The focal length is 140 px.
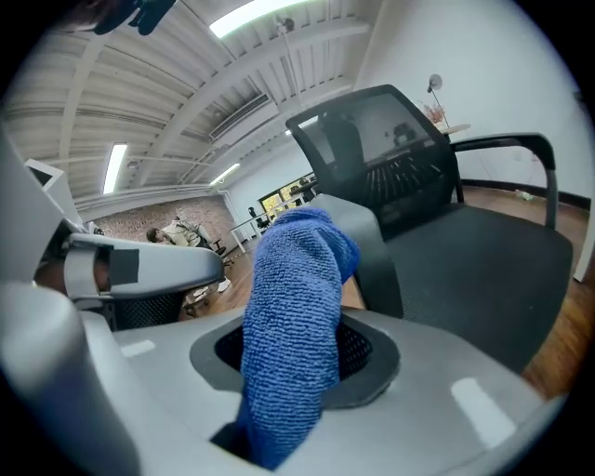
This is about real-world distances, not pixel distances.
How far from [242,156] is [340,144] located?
5.184m

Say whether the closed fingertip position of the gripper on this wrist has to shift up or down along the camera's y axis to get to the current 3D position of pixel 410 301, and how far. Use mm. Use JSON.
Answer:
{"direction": "down", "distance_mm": 62}

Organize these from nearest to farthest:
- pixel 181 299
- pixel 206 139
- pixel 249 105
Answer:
pixel 181 299 → pixel 249 105 → pixel 206 139

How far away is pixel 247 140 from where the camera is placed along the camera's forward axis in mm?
3663

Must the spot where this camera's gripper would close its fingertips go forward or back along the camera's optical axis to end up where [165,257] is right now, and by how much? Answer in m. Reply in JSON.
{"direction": "back", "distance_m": 0.041}

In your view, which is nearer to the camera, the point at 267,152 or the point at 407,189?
the point at 407,189

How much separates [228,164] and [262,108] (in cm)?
281.8

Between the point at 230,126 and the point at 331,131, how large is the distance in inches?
117.75

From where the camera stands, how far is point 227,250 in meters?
4.802

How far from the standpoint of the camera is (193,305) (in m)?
1.592

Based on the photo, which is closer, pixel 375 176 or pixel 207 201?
pixel 375 176

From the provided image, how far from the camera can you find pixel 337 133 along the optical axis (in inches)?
15.03

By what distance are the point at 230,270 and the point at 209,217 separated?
2.841 m

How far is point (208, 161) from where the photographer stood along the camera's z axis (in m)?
3.292

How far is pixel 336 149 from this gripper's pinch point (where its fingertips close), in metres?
0.434

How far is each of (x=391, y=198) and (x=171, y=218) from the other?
4.660 m

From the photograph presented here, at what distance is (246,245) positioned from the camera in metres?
4.688

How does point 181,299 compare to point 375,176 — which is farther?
point 375,176

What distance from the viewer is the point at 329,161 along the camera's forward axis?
377mm

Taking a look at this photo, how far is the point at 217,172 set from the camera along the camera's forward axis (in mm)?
4507

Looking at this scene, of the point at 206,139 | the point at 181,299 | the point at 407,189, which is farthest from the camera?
the point at 206,139

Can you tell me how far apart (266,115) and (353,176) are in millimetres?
3311

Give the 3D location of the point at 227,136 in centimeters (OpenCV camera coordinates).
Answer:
(-143.4, -213.8, 254.3)

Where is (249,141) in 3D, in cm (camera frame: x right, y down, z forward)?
(-133.7, -284.7, 378.4)

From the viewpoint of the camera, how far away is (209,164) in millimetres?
3328

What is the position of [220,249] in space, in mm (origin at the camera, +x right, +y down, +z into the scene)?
(-1622, 353, 2947)

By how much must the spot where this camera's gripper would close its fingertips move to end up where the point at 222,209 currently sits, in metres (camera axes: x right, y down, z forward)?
(-2.892, -1.056, 5.294)
